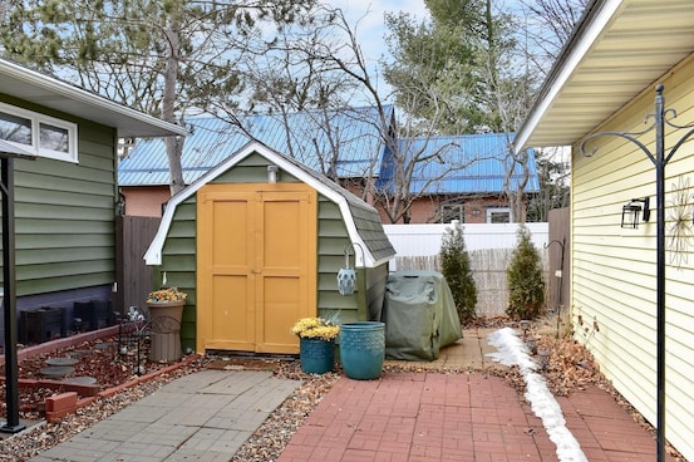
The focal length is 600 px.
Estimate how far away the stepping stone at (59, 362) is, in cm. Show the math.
Edge pixels: (44, 361), (78, 361)
Actual size ~ 35.9 cm
Apparent size = 78 - 44 = 34 px
Depth = focal length * actual size / apparent size = 600 * 35.9 / 34 = 633.5 cm
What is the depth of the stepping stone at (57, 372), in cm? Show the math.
Edge pixels: (40, 372), (74, 372)
Actual size ~ 35.4 cm
Apparent size = 74 - 40 = 34 px
Depth = focal length * actual size / apparent size = 600 * 35.4 / 34 = 624.7 cm
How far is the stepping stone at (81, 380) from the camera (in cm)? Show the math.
Edge pixels: (63, 379), (96, 382)
Actual size ~ 31.9 cm
Apparent size = sqrt((96 - 63)**2 + (382 - 379)**2) = 33 px
Depth = focal length * actual size / apparent size = 600 * 31.9 / 33 = 580.0 cm
